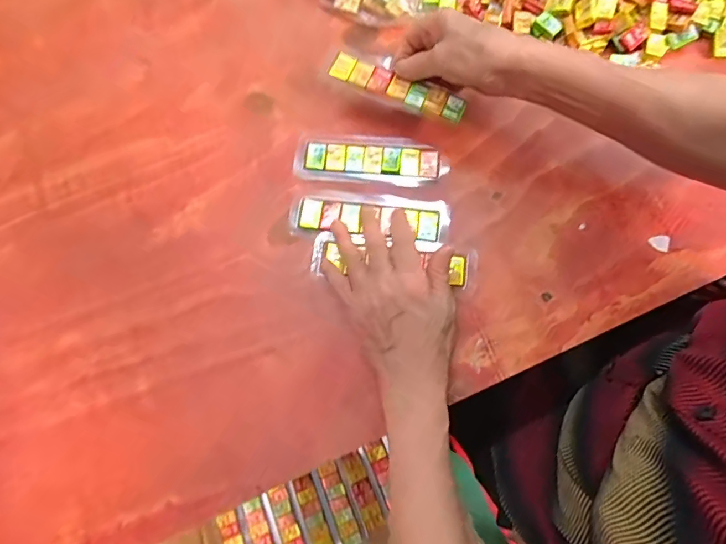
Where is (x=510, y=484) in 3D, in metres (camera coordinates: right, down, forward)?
(0.153, 0.218, 0.437)

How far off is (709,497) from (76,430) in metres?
0.43

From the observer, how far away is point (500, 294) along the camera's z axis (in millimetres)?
366

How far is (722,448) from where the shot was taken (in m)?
0.22

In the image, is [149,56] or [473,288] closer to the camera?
[473,288]

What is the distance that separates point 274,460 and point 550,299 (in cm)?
26.0

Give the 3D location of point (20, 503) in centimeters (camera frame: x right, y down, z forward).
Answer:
(-25.3, 17.4, 35.9)

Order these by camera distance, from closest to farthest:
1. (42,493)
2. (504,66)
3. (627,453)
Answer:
(627,453) < (504,66) < (42,493)

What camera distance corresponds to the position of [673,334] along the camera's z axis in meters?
0.38

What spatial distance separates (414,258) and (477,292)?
0.08 meters

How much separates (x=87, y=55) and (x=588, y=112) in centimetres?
48.0

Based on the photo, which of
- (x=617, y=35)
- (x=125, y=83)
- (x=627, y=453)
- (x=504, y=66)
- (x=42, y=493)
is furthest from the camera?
(x=125, y=83)

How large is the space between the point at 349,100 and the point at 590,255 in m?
0.27

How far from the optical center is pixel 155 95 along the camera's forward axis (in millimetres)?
448

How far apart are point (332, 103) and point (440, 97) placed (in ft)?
0.35

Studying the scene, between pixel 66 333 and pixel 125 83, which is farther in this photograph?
pixel 125 83

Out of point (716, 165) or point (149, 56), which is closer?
point (716, 165)

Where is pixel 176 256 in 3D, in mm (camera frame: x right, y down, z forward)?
(-158, -13, 398)

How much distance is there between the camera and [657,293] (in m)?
0.35

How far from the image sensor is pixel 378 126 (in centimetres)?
40.8

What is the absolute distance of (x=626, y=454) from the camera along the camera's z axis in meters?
0.29

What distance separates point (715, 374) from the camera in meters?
0.26

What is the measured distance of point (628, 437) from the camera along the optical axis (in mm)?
300
